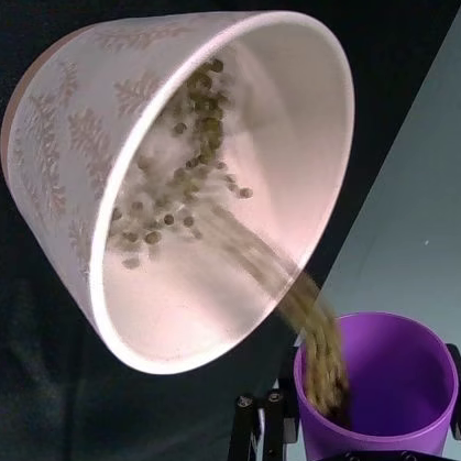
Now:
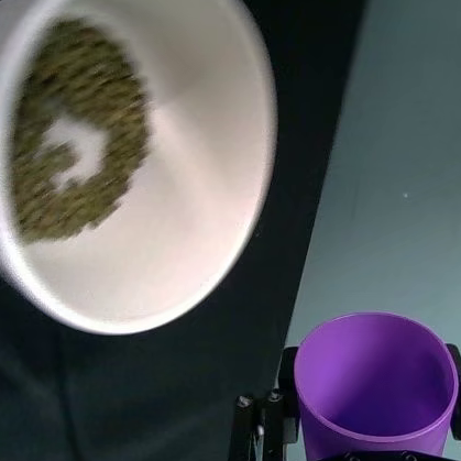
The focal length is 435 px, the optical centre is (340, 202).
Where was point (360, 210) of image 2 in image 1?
[380, 249]
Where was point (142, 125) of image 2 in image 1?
[214, 151]
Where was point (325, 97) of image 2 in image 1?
[379, 140]
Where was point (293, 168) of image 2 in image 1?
hidden
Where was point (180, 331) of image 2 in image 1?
hidden
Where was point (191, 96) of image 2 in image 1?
[270, 133]
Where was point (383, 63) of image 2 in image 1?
[434, 110]
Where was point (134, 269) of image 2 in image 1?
[178, 297]
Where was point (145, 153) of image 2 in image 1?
[210, 177]
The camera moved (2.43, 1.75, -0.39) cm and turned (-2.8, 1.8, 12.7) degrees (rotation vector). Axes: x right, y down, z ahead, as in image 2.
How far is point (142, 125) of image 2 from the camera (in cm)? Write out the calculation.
In image 1: (214, 151)
Lens distortion: small
With the camera's turn undone = (214, 151) rotated by (2.8, -1.8, -12.7) degrees = (188, 160)
Shift in x = 188 - 142 = 46 px
Pixels from centre = 188 - 340 = -152 px
Depth = (focal length * move right - pixels from centre * move ahead) / shift = (435 * 2.43 - (-152) * (-0.39)) / 46 = (1057.05 - 59.28) / 46 = 997.77 / 46 = 21.7 cm
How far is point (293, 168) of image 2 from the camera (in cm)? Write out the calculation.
In image 1: hidden, so can't triangulate
Depth ~ 42.4 cm
